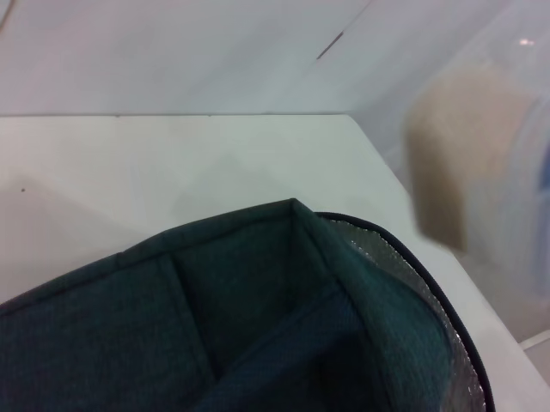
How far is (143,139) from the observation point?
1.627 ft

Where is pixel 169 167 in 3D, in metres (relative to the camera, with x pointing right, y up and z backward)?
(-0.095, 0.039, -0.499)

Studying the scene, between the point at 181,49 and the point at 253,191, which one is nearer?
the point at 181,49

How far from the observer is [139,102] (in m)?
0.492

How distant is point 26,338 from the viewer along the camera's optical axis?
0.313 m

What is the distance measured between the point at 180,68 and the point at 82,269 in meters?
0.212

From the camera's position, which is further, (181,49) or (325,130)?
(325,130)

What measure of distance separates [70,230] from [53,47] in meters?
0.130

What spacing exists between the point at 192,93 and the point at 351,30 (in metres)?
0.200

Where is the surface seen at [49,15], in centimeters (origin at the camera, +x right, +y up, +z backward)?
(-14.2, 12.6, -34.2)

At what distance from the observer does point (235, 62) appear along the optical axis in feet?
1.706

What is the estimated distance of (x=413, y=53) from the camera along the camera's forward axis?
2.539 ft

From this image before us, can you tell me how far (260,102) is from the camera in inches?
25.11

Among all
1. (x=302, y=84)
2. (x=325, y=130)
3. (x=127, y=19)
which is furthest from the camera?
(x=325, y=130)

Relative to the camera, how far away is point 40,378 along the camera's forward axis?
1.001 ft

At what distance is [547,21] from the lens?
1.007m

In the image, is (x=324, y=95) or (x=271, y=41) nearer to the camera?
(x=271, y=41)

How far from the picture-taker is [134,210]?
1.433ft

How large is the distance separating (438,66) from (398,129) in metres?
0.252

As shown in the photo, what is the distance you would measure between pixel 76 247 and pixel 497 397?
1.825ft

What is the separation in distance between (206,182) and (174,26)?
159mm

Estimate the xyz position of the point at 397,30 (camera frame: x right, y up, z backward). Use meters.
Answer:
(0.162, 0.225, -0.666)

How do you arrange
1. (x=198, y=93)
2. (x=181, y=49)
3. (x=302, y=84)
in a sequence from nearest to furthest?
1. (x=181, y=49)
2. (x=198, y=93)
3. (x=302, y=84)
